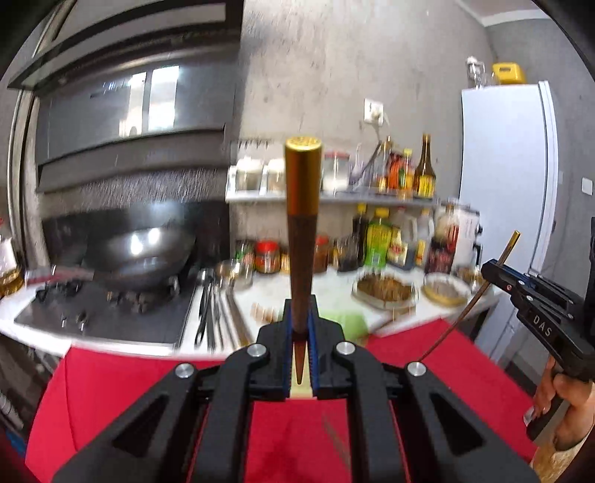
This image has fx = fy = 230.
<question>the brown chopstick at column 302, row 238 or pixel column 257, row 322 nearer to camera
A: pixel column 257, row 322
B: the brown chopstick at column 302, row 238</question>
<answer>B</answer>
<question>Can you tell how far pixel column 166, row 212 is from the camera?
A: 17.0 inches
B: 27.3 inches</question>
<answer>B</answer>
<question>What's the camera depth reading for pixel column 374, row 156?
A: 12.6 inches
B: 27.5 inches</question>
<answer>B</answer>
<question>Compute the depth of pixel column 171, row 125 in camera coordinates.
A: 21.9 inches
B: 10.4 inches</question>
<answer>A</answer>
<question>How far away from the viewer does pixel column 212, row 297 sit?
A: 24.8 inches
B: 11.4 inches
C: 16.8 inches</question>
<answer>A</answer>
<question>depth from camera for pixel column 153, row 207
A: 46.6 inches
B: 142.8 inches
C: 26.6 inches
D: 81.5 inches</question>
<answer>C</answer>
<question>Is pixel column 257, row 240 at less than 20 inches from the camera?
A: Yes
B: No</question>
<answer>B</answer>
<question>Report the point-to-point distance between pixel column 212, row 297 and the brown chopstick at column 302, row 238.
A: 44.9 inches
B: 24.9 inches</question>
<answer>B</answer>
